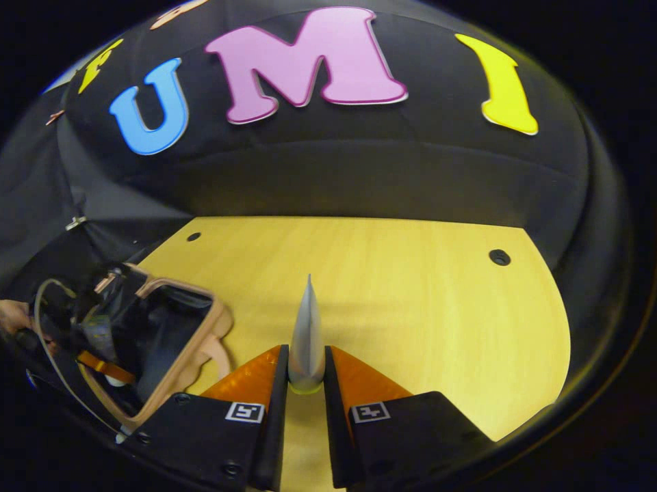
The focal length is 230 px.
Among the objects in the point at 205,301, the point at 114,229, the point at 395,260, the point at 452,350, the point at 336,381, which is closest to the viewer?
the point at 336,381

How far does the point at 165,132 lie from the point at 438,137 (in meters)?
0.632

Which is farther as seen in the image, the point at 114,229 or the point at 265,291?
the point at 114,229

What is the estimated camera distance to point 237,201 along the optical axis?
1.920ft

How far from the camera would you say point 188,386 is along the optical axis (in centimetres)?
20.7

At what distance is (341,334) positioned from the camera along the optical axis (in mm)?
301

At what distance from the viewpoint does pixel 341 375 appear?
0.094 metres

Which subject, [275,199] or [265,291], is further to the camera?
[275,199]

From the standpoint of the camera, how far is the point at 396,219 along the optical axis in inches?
21.26

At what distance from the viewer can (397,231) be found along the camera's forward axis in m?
0.500

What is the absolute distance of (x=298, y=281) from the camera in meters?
0.405

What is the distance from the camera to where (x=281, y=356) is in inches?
4.43

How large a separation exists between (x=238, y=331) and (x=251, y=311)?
0.049 metres

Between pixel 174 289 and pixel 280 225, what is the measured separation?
13.51 inches

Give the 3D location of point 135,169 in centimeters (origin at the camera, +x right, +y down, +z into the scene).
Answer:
(-62.0, -29.9, 46.6)

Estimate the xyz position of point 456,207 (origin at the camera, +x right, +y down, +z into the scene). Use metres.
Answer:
(0.316, -0.107, 0.461)

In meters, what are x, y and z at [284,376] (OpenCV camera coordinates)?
(-0.020, 0.075, 0.091)

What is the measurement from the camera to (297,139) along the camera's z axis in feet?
1.308

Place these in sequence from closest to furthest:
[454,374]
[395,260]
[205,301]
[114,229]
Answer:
[454,374], [205,301], [395,260], [114,229]

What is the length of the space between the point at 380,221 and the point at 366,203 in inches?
2.58

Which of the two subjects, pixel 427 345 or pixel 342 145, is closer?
pixel 427 345

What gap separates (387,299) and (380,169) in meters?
0.297

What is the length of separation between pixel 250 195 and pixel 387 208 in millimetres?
362
